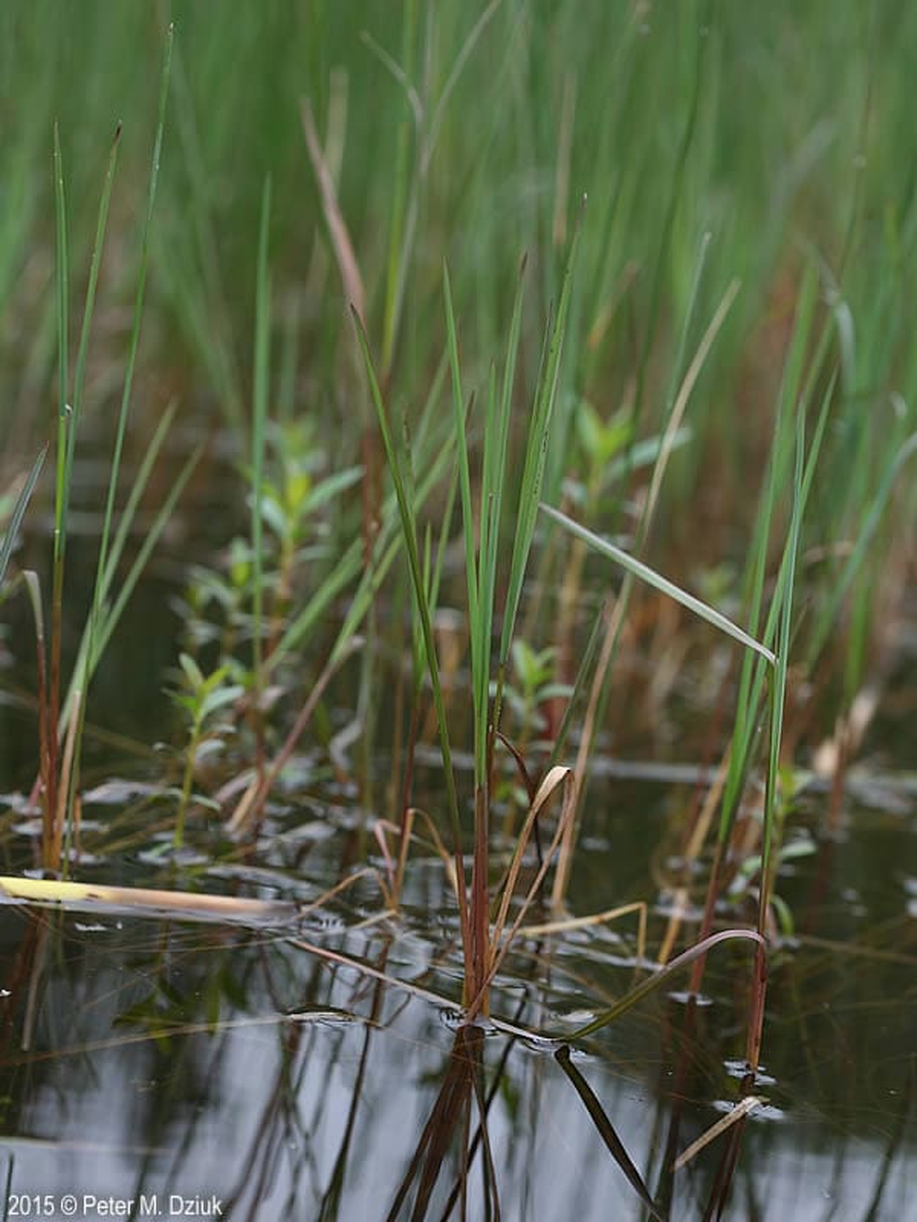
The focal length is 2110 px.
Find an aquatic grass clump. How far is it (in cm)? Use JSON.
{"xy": [482, 598], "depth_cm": 117.6}
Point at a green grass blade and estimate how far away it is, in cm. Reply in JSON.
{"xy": [135, 310], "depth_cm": 118.3}
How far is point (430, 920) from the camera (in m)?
1.346
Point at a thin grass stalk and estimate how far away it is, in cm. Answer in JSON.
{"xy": [127, 385], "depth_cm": 119.3}
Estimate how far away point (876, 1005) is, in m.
1.322
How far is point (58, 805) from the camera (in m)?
1.309
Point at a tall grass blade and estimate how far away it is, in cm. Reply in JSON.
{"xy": [661, 584], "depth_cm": 116.0}
